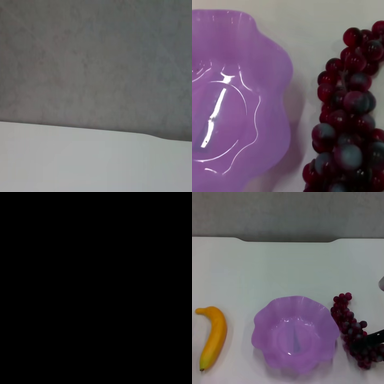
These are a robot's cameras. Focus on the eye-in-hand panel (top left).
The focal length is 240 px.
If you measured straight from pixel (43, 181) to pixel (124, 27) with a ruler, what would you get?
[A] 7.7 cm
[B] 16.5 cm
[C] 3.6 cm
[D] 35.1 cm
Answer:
[D] 35.1 cm
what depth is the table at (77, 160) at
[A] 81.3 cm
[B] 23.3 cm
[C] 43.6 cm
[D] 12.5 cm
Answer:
[C] 43.6 cm
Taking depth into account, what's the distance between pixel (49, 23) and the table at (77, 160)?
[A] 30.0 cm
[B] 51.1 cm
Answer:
[A] 30.0 cm
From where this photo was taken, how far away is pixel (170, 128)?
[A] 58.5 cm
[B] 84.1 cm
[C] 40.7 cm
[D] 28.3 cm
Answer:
[A] 58.5 cm
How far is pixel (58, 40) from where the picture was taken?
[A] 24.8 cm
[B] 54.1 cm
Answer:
[B] 54.1 cm
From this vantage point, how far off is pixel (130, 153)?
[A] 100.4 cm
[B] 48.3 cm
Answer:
[B] 48.3 cm
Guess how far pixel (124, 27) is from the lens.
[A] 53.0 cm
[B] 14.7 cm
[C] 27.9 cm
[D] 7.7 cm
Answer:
[A] 53.0 cm
